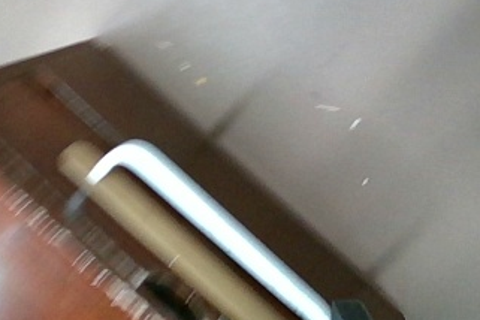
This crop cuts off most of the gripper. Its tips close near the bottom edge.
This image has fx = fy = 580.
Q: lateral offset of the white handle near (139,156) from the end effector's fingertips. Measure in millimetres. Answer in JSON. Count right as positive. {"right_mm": -23}
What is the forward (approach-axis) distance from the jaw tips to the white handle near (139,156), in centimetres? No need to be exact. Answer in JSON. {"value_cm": 16}
